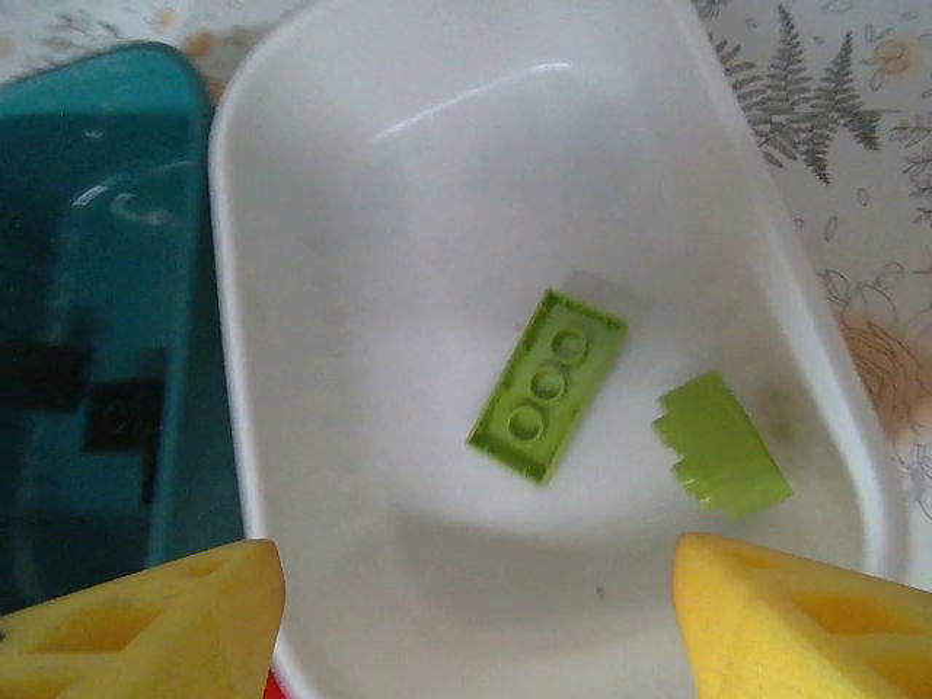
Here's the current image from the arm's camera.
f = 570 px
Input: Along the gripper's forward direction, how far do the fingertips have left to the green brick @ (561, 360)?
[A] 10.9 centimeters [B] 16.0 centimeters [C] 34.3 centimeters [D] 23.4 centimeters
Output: A
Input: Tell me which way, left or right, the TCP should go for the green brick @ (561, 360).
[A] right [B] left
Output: A
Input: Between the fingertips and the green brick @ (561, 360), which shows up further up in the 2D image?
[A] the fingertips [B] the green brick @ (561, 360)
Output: B
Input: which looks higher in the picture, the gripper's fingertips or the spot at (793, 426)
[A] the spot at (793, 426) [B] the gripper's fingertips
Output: A
